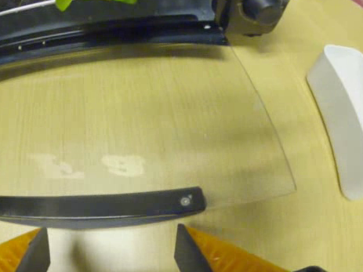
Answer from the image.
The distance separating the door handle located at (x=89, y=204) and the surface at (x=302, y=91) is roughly 228 millimeters.
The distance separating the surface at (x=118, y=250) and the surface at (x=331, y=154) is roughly 203 millimeters.
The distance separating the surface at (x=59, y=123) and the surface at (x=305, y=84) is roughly 247 millimeters.
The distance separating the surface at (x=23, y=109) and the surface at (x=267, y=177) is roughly 223 millimeters.
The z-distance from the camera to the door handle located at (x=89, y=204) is 163 millimeters.
